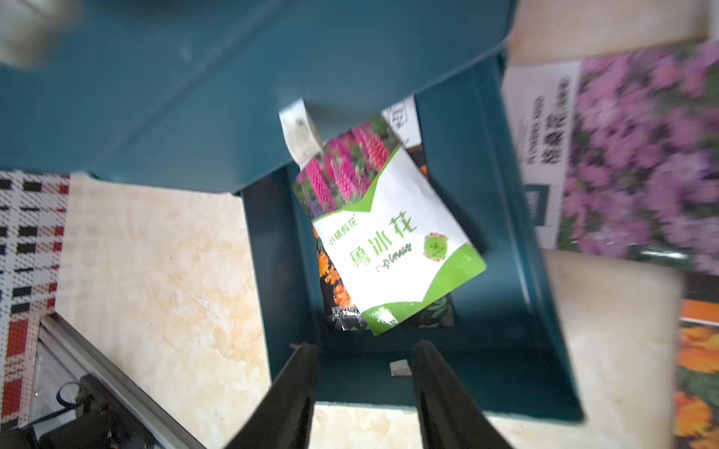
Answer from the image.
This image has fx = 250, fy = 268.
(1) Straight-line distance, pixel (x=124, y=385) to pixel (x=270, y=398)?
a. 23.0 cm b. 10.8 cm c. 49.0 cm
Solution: c
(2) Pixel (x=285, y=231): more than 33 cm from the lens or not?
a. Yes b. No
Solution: b
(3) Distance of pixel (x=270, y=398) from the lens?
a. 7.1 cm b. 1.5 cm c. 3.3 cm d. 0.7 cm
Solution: a
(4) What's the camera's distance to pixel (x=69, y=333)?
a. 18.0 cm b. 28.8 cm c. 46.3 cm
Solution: c
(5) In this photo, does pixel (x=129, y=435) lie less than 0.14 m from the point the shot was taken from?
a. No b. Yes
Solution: a
